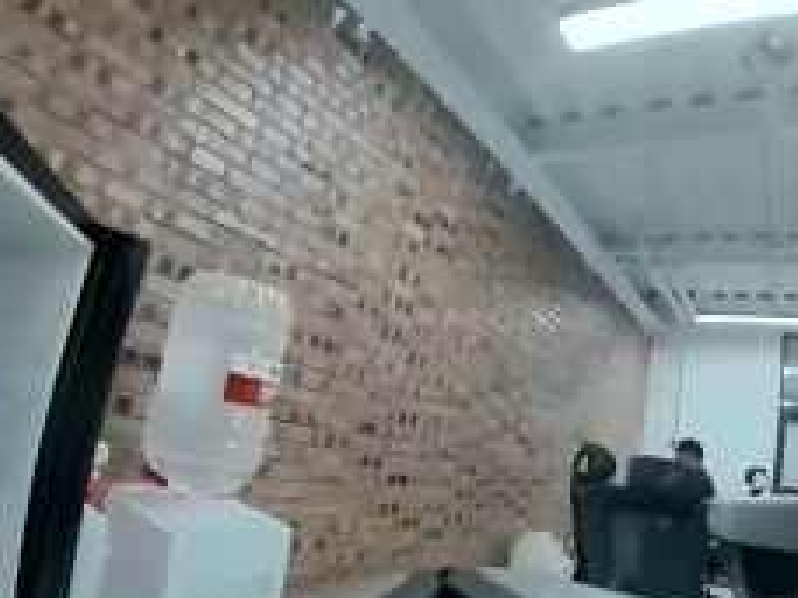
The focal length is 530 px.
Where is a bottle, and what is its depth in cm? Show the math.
Location: (215, 396)
Edges: (163, 374), (275, 400)
Size in the image = sqrt((275 - 163)**2 + (400 - 374)**2) = 115 px
Physical size ~ 23.1 cm
Distance = focal length * physical size / size in the image = 530 * 23.1 / 115 = 106.5 cm
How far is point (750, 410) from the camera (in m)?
4.545
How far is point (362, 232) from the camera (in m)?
1.905
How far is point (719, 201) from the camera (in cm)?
346.8
